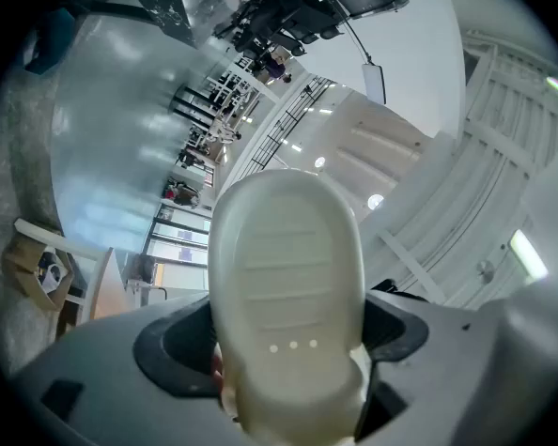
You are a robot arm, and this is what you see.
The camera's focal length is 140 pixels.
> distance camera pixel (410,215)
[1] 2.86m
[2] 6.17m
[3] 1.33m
3
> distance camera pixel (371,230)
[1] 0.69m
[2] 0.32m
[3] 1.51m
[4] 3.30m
3
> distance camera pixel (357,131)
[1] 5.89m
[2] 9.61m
1
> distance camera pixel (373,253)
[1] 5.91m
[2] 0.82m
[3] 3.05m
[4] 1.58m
4
